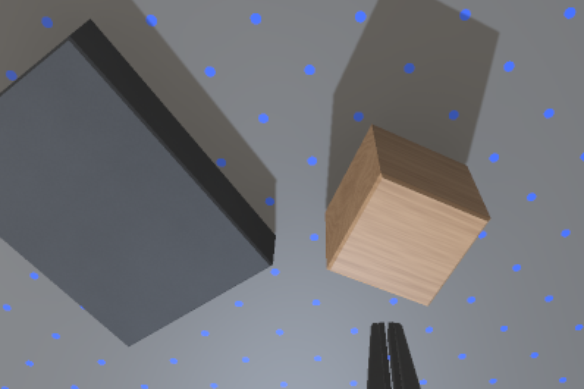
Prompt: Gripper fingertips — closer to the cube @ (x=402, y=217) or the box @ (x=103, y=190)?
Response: The cube.

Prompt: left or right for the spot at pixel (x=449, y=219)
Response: Right.

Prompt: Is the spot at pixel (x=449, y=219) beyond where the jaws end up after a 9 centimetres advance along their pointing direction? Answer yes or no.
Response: No.

